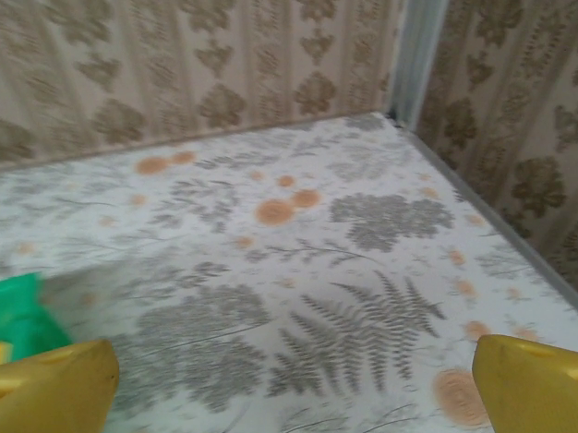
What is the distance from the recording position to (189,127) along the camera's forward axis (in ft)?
1.725

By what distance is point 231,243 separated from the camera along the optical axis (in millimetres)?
362

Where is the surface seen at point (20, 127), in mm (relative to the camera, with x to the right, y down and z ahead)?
(-343, -113, 459)

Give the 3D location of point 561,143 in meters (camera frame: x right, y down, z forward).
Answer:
(0.268, -0.072, 0.348)

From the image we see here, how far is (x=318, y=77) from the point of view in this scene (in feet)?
1.744

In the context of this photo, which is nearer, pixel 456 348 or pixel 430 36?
pixel 456 348

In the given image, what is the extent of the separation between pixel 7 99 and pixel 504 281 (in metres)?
0.583

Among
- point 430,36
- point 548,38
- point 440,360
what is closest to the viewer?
point 440,360

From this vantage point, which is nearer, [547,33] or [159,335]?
[159,335]

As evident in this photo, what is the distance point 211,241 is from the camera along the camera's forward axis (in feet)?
1.191

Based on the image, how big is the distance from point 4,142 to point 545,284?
2.090 ft

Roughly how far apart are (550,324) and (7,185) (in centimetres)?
58.6

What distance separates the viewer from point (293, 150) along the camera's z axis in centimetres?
47.9

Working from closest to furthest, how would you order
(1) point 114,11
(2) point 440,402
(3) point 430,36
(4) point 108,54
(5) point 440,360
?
(2) point 440,402 → (5) point 440,360 → (1) point 114,11 → (4) point 108,54 → (3) point 430,36

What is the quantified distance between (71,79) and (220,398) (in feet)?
1.351

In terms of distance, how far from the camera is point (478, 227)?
1.221 ft

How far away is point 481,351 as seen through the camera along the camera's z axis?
9.1 centimetres

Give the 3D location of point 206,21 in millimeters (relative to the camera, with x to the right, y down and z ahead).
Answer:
(-101, -238, 439)

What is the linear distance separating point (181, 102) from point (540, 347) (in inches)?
19.74

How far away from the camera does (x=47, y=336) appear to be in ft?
0.742

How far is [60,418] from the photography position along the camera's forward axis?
0.239 ft

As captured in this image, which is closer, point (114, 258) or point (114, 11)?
point (114, 258)

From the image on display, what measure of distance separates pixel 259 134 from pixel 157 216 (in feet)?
0.641
